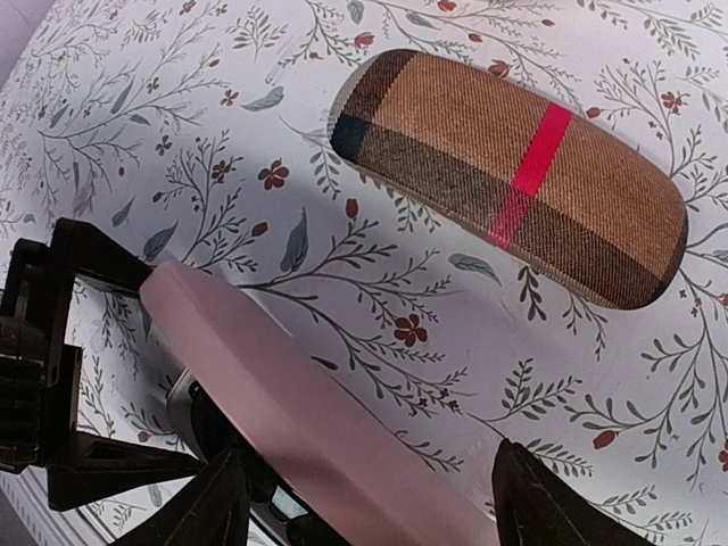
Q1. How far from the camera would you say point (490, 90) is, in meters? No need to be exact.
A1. 0.13 meters.

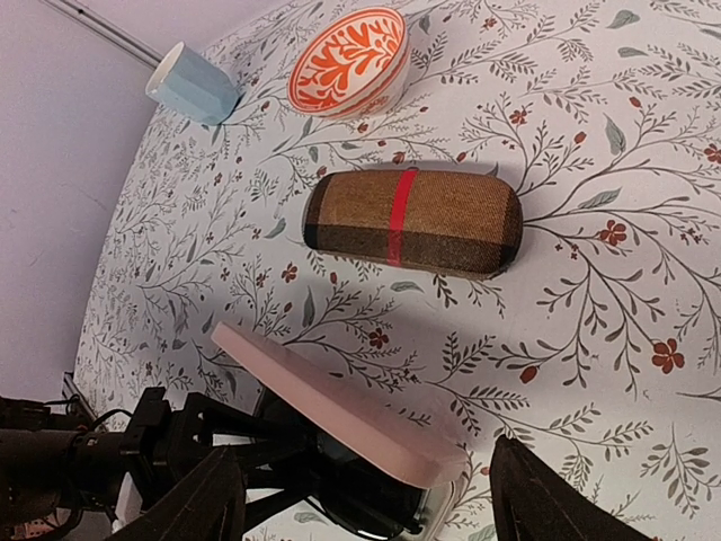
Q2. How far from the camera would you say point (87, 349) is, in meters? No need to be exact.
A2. 0.57 meters.

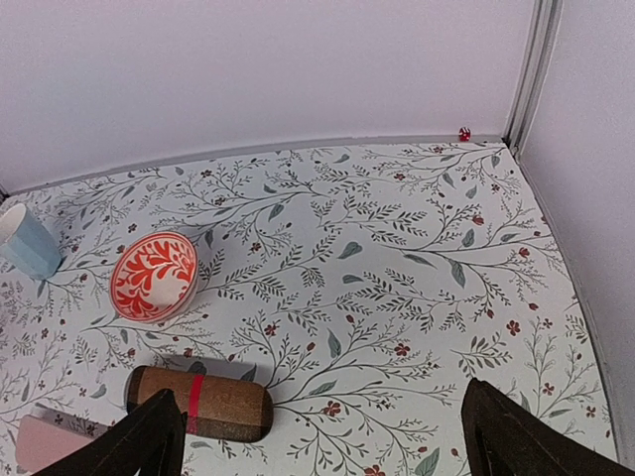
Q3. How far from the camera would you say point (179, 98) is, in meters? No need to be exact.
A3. 0.48 meters.

